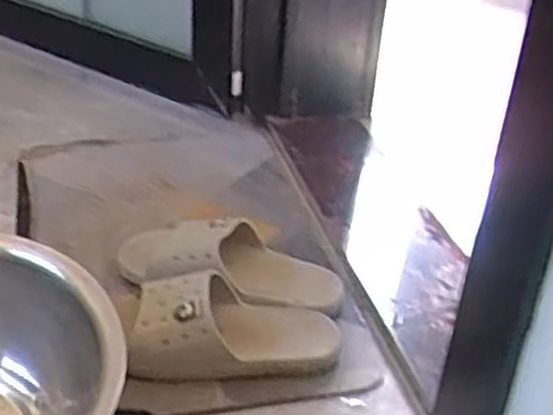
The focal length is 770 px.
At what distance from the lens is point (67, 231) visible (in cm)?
96.1

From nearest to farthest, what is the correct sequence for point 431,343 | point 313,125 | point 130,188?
point 431,343 < point 130,188 < point 313,125

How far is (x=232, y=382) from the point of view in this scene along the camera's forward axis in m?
0.753

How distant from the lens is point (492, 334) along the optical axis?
590mm

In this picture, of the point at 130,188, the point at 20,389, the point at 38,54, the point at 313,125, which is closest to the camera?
the point at 20,389

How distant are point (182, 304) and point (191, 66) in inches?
20.83

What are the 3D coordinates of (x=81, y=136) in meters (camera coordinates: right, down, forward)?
(-0.293, -0.106, 1.147)

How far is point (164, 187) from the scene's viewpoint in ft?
3.450

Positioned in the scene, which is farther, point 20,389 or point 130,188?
point 130,188

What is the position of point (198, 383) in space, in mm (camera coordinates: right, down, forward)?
(-77, 173, 752)

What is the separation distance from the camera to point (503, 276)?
562 millimetres

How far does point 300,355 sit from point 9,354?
0.936ft

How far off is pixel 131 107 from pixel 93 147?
0.715 ft

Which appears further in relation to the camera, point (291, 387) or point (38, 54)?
point (38, 54)

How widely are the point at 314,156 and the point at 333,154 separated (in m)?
0.032

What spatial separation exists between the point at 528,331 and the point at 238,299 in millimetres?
354

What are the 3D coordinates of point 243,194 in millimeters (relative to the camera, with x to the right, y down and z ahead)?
(-46, -17, 1047)

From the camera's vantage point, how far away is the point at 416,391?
757mm

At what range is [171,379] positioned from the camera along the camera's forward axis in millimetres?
754

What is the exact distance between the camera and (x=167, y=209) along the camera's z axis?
0.991 metres

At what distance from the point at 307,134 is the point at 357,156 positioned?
11.1cm

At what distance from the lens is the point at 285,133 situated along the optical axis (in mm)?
1209

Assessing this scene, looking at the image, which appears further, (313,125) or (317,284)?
(313,125)
